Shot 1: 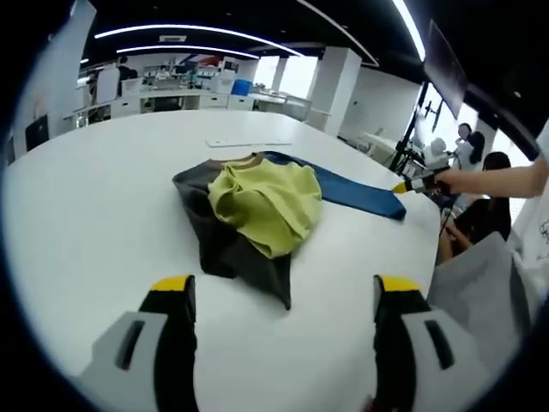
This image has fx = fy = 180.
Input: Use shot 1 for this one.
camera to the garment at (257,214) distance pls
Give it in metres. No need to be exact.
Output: approx. 0.2 m
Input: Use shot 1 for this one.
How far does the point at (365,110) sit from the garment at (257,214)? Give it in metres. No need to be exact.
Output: approx. 5.5 m
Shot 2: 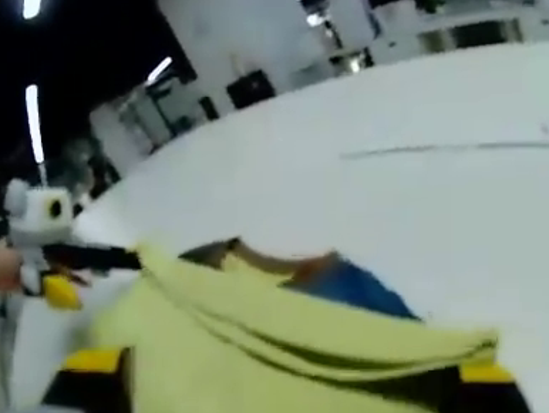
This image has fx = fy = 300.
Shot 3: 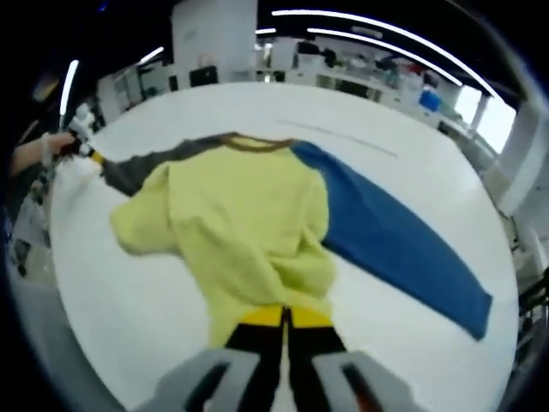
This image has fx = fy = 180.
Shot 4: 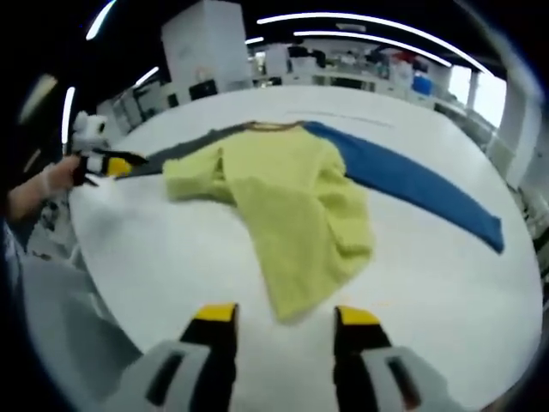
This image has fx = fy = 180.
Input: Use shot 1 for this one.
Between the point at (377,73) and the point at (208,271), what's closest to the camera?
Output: the point at (208,271)
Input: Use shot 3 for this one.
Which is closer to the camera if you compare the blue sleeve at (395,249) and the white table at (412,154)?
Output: the blue sleeve
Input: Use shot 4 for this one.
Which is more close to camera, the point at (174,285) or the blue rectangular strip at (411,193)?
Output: the point at (174,285)
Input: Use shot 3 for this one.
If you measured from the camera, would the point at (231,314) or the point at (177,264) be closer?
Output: the point at (231,314)
